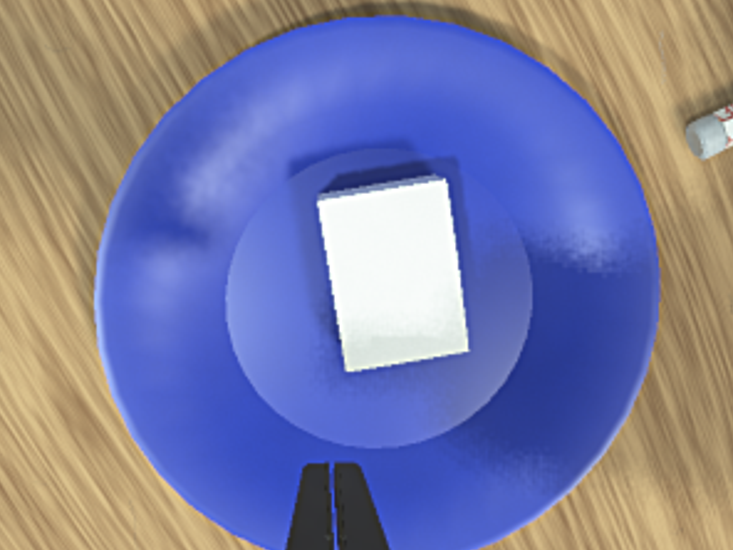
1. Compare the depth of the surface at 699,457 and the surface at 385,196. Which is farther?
The surface at 699,457
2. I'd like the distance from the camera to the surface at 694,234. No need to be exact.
21 cm
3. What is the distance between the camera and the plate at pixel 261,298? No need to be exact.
21 cm
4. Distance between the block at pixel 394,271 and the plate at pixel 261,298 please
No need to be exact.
4 cm
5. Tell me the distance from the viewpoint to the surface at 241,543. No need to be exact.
23 cm
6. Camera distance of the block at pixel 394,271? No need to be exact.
19 cm
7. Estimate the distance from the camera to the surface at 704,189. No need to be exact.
21 cm
